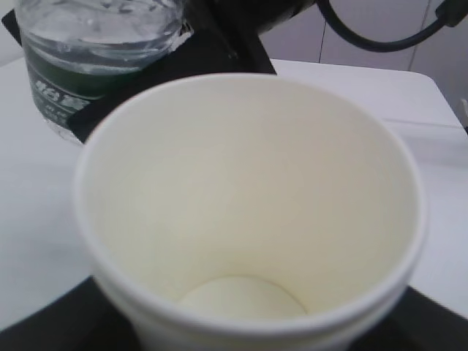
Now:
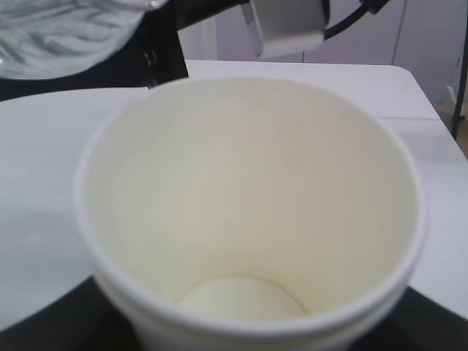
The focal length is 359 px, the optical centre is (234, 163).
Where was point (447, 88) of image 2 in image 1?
[462, 100]
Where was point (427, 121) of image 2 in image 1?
[449, 127]
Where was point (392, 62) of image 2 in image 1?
[409, 68]
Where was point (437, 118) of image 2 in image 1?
[460, 126]
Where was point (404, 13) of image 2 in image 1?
[425, 20]
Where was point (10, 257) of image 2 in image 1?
[40, 229]
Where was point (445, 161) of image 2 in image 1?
[465, 169]
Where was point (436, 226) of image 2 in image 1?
[454, 230]
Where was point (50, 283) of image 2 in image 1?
[79, 256]
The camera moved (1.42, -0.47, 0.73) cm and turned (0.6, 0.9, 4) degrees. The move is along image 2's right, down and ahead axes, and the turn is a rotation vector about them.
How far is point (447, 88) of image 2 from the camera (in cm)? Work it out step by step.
Match in image 1: (462, 100)
Lens distortion: small
Corrected for the turn = (462, 100) rotated by (-0.6, -0.9, -4) degrees = (449, 89)
Shift in x = 449 - 447 = 2 px, too small to triangulate
Estimated depth ≈ 151.3 cm
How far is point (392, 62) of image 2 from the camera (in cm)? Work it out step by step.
Match in image 1: (409, 68)
Lens distortion: small
Corrected for the turn = (409, 68) rotated by (-0.6, -0.9, -4) degrees = (395, 61)
Shift in x = 395 - 392 = 3 px, too small to triangulate
Estimated depth ≈ 145.6 cm
